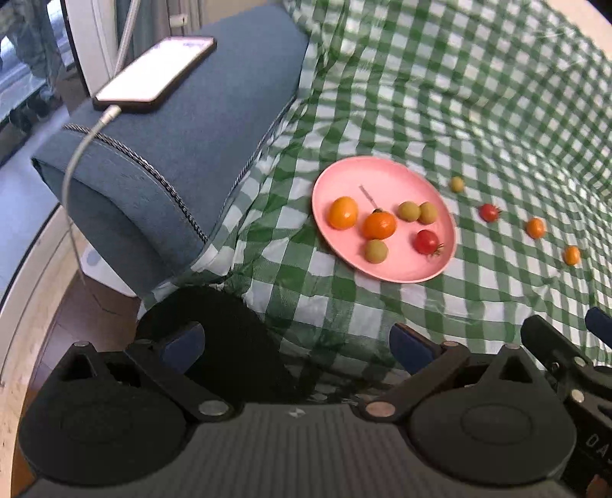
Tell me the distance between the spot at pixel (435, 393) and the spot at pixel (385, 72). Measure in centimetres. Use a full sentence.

The real-world distance between the spot at pixel (435, 393) and the spot at pixel (385, 72) is approximately 67.8 centimeters.

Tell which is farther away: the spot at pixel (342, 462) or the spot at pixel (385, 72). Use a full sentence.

Given the spot at pixel (342, 462) and the spot at pixel (385, 72), the farther one from the lens is the spot at pixel (385, 72).

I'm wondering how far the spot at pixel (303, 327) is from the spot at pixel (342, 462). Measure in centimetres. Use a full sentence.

The segment joining the spot at pixel (342, 462) and the spot at pixel (303, 327) has a length of 24.3 centimeters.

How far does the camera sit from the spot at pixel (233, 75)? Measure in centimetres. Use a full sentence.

The camera sees the spot at pixel (233, 75) at a depth of 27.6 centimeters.

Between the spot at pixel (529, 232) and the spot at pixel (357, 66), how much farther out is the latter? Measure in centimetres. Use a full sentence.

The spot at pixel (357, 66) sits deeper in the scene than the spot at pixel (529, 232), by 14.0 centimeters.

